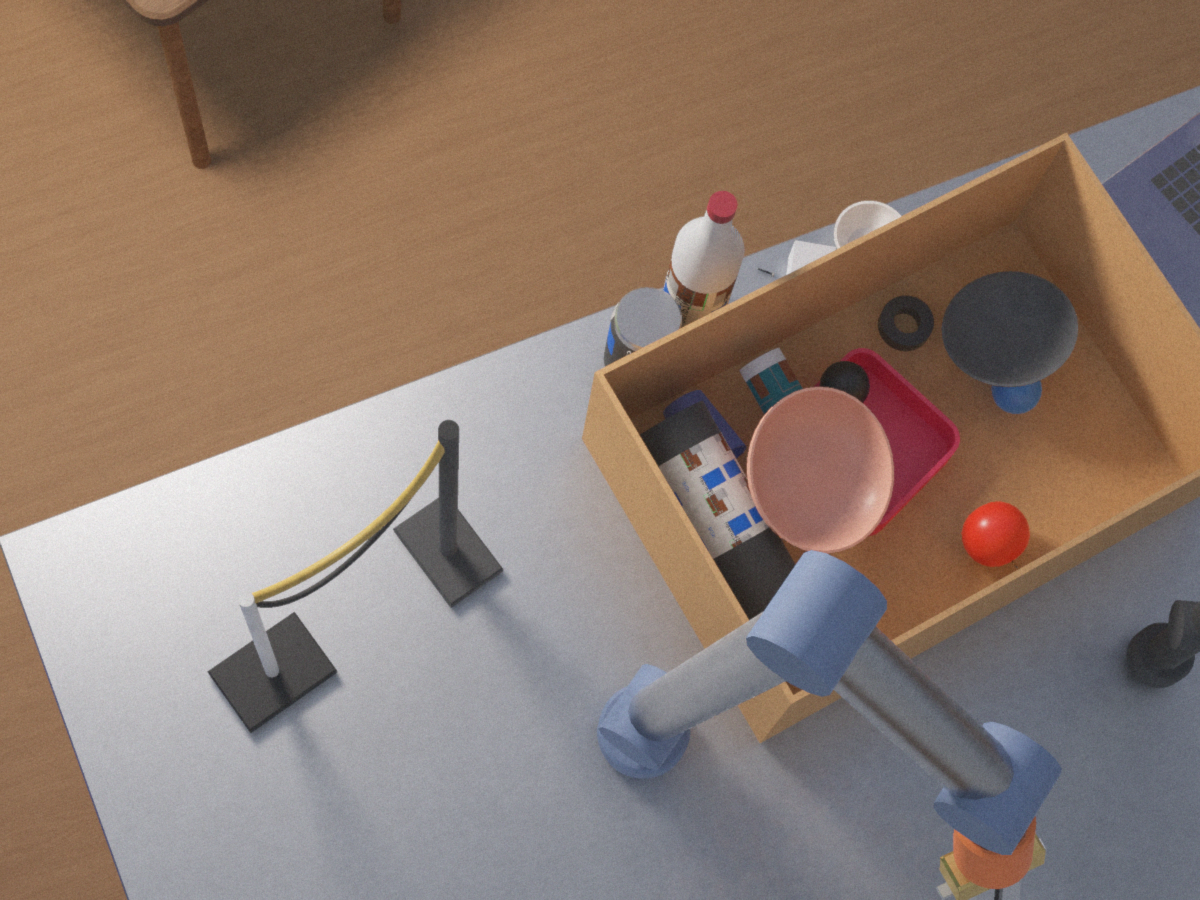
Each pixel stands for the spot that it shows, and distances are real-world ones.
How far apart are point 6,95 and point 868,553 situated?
1.595m

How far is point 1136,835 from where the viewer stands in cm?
230.7

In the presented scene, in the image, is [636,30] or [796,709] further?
[636,30]

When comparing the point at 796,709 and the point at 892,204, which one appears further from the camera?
the point at 892,204

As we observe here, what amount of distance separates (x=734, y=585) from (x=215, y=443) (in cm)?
107.3

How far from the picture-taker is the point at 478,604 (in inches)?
91.99

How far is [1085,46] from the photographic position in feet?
11.000

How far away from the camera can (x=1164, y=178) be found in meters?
2.547

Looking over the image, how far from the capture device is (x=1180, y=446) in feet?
7.912

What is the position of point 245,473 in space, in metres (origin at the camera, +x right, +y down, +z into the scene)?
(-0.399, 0.026, 2.365)

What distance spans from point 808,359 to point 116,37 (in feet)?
4.492

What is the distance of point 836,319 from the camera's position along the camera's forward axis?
8.105 ft

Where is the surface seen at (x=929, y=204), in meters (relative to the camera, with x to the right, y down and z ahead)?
(0.358, -0.267, 2.284)

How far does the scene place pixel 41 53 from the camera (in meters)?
3.222

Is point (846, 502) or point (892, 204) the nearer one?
point (846, 502)

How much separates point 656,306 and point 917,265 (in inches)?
13.86

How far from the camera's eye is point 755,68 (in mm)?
3299
